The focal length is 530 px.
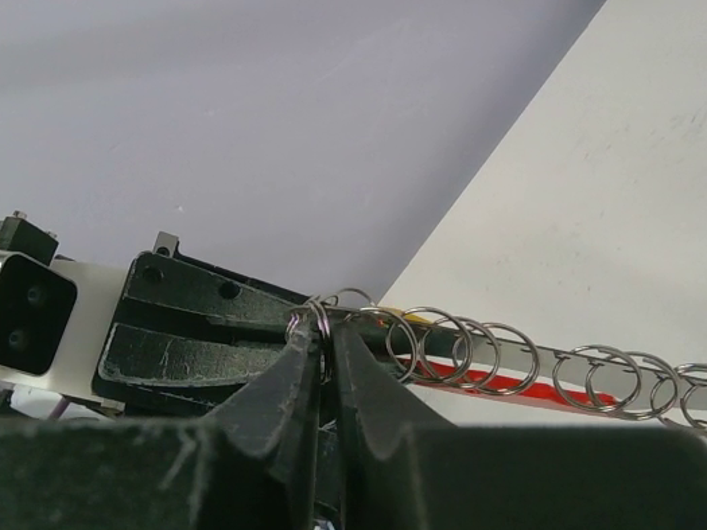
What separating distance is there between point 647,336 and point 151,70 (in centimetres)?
61.1

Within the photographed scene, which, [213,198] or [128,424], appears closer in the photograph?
[128,424]

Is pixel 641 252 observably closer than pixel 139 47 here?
Yes

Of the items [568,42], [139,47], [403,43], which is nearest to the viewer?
[139,47]

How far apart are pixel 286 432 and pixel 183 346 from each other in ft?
0.461

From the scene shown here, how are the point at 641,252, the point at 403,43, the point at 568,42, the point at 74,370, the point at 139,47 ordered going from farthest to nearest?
the point at 568,42, the point at 403,43, the point at 139,47, the point at 641,252, the point at 74,370

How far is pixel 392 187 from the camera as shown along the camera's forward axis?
2.635 feet

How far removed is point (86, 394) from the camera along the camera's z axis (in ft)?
0.673

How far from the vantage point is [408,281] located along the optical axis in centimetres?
75.8

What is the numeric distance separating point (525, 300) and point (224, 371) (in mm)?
447

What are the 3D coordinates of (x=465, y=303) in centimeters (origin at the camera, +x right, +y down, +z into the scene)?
(13.6, 4.7, 64.6)

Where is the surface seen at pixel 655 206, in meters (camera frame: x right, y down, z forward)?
(0.292, -0.057, 0.518)

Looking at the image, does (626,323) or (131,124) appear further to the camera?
(131,124)

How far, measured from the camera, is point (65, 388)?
0.670 ft

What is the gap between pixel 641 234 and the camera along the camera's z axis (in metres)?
0.512

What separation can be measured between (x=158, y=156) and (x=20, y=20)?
0.677 ft

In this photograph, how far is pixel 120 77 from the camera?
627 millimetres

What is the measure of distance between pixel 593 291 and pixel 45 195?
0.644 metres

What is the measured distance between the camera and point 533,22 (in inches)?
31.13

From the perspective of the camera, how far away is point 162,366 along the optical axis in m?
0.196

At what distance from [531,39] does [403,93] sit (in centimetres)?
22.1

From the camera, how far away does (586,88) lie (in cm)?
68.8

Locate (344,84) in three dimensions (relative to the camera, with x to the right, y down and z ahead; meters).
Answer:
(-0.014, -0.250, 0.725)
